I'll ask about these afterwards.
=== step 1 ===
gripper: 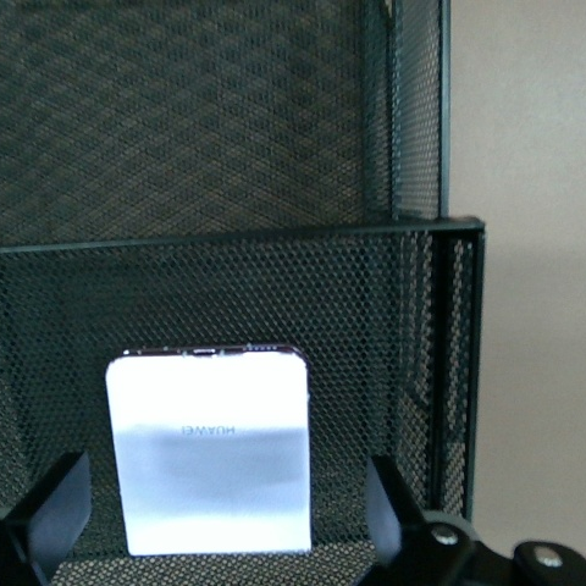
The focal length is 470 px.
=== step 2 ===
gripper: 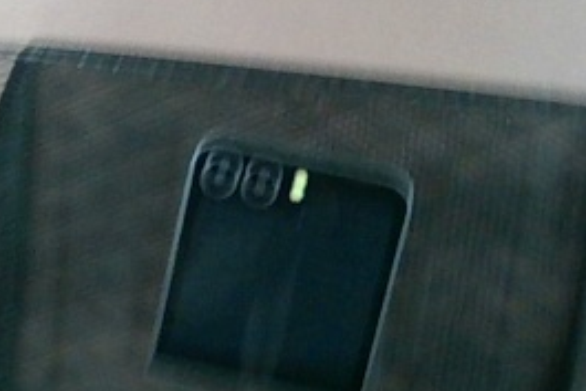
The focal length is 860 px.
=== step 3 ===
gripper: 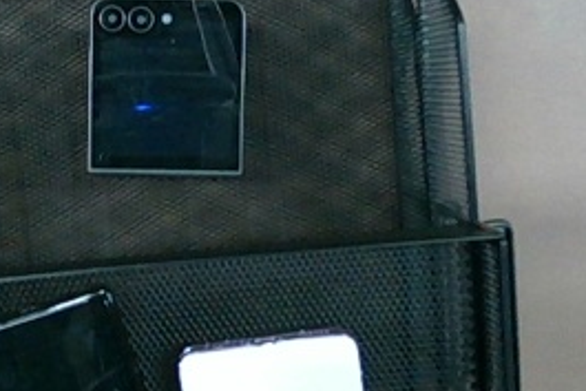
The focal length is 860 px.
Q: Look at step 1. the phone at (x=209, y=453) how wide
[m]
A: 0.074 m
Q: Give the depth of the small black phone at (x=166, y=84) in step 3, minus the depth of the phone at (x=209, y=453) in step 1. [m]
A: 0.219 m
